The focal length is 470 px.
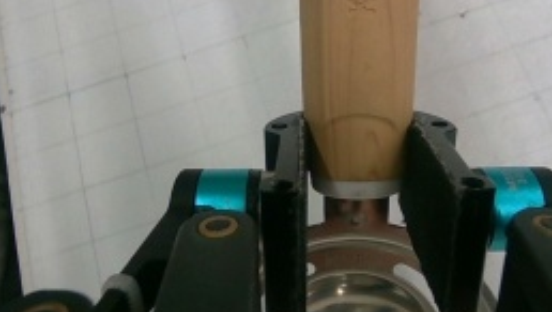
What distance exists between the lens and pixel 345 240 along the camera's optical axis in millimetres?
89

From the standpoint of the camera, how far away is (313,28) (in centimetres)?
9.3

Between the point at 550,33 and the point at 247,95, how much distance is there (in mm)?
116

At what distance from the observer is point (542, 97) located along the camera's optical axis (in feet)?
0.52

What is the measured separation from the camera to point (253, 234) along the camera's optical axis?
6.7cm

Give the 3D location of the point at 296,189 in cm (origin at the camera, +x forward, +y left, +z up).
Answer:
(7.4, -0.3, -0.5)

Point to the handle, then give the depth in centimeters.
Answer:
(358, 16), 8.8 centimeters

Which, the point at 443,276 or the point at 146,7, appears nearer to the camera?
the point at 443,276

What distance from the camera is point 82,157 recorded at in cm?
17.8

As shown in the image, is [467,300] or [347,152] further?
[347,152]

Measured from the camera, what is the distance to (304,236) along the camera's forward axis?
7.8cm

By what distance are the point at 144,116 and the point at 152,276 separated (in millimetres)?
117

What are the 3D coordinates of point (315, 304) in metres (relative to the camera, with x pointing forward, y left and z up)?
(0.085, -0.007, -0.027)

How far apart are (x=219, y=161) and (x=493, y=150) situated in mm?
97

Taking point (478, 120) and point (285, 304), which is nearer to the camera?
point (285, 304)

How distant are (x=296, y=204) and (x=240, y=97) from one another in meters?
0.11

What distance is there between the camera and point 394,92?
0.09 metres

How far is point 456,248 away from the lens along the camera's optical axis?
7.4 centimetres
